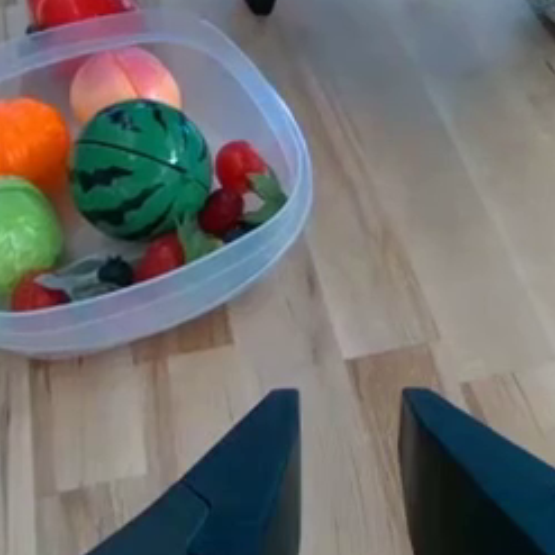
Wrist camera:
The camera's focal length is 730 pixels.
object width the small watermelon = 0.06 m
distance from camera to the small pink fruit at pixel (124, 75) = 0.34 m
